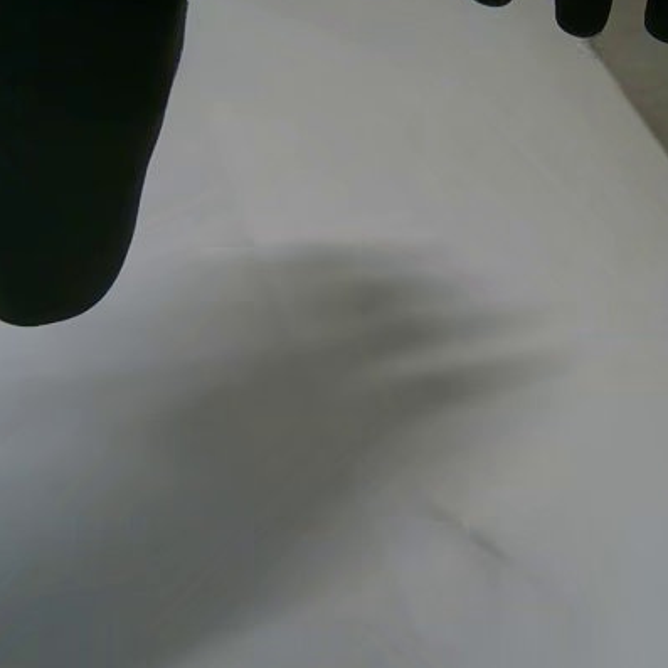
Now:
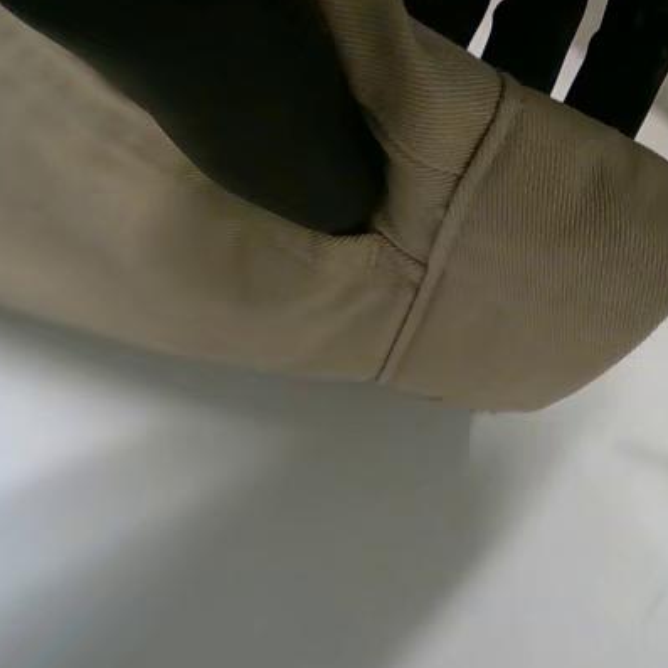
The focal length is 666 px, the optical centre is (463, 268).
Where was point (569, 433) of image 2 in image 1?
[370, 476]
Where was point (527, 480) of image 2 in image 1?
[283, 514]
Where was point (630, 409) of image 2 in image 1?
[464, 470]
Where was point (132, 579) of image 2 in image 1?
out of view
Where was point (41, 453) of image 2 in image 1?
out of view
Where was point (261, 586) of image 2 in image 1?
out of view
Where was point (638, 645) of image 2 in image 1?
out of view
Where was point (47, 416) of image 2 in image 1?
out of view
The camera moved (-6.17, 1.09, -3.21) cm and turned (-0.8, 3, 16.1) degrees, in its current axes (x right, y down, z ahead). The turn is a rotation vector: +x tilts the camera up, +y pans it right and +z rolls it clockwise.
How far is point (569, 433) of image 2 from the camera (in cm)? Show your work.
Match in image 1: (370, 476)
Lens distortion: small
Without the rotation = (370, 476) rotated by (0.8, -3, -16.1) degrees = (396, 490)
Parallax in x = 396 - 569 = -173 px
Pixels from centre = 396 - 463 = -67 px
Depth = (focal length × move right - pixels from centre × move ahead) / parallax = (666 × (-6.17) - (-67) × (-3.21)) / (-173) = (-4109.22 - 215.07) / (-173) = -4324.29 / (-173) = 25.0 cm
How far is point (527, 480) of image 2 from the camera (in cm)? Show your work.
Match in image 1: (283, 514)
Lens distortion: small
Without the rotation = (283, 514) rotated by (0.8, -3, -16.1) degrees = (322, 552)
Parallax in x = 322 - 527 = -205 px
Pixels from centre = 322 - 463 = -141 px
Depth = (focal length × move right - pixels from centre × move ahead) / parallax = (666 × (-6.17) - (-141) × (-3.21)) / (-205) = (-4109.22 - 452.61) / (-205) = -4561.83 / (-205) = 22.3 cm
